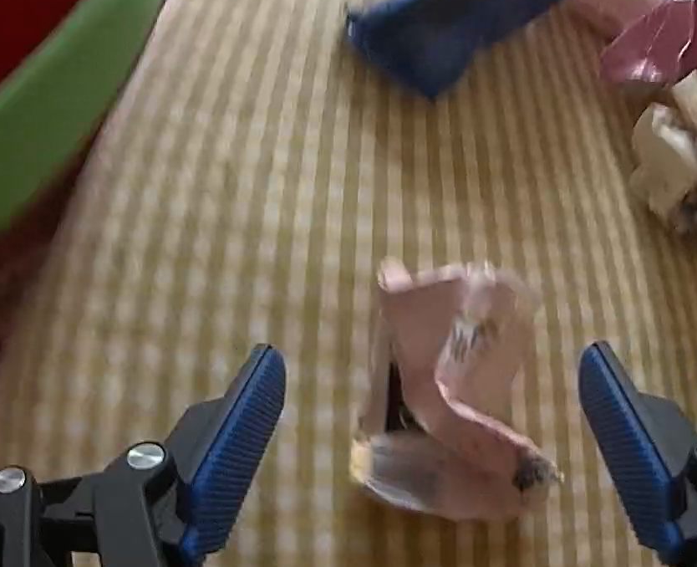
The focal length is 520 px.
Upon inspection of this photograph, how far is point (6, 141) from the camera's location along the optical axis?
106mm

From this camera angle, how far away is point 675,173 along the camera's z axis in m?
0.16

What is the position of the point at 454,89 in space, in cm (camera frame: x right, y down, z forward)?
(4.2, -7.9, 19.6)

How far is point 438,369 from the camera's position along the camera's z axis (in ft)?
0.39

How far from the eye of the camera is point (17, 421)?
0.12 m

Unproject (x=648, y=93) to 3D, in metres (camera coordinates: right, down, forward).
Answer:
(0.160, -0.100, 0.228)

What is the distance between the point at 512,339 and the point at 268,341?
0.218ft

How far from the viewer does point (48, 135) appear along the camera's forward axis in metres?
0.12

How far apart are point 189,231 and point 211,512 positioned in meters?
0.09

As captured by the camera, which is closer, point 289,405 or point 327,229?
point 289,405

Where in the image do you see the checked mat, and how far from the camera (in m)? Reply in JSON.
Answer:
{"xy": [288, 130], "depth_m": 0.173}

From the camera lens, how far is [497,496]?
11.5cm

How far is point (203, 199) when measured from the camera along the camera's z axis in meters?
0.16

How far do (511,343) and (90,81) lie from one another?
0.434 ft

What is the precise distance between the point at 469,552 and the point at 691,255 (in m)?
0.16

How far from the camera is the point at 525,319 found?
0.12m

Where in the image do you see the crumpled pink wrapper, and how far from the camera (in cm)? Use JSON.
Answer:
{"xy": [451, 414], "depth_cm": 11.3}

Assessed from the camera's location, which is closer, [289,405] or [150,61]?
[289,405]

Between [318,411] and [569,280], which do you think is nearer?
[318,411]
